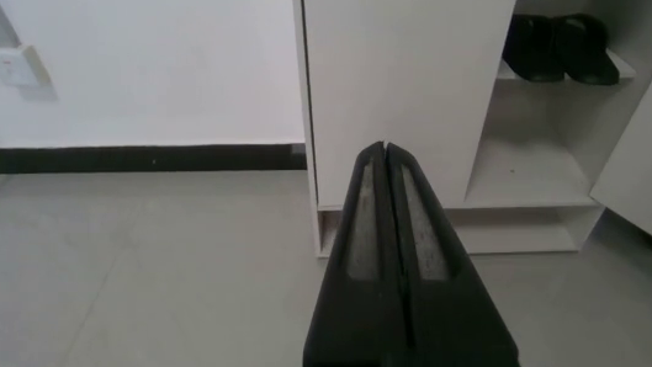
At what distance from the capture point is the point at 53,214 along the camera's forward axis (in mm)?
1003

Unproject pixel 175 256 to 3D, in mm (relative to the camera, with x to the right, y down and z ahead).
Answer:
(-330, 160, 903)

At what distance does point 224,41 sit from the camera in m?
0.858

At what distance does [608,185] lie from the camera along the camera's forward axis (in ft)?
2.341

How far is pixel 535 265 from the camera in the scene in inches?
33.43

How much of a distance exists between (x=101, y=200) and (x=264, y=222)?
16.47 inches

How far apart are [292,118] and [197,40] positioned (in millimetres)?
269

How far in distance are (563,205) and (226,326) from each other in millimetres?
700

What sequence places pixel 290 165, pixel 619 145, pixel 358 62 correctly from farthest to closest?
pixel 290 165, pixel 619 145, pixel 358 62

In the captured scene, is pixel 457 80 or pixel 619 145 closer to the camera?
pixel 457 80

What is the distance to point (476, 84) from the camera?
1.910 feet

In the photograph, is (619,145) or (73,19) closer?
(619,145)

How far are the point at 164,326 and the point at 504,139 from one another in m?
0.817

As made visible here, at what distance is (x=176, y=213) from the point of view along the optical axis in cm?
98.6

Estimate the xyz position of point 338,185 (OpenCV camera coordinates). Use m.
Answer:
(0.021, 0.003, 0.714)

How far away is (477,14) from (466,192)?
0.375 metres

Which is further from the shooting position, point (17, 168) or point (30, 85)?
point (17, 168)

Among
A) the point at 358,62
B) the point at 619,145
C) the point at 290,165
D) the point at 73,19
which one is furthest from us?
the point at 290,165

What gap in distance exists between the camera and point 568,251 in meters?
0.868

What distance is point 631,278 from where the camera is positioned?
0.811 meters

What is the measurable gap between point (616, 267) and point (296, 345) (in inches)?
27.58

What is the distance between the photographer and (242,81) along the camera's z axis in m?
0.920

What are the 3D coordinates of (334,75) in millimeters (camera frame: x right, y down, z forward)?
(12, -155, 572)
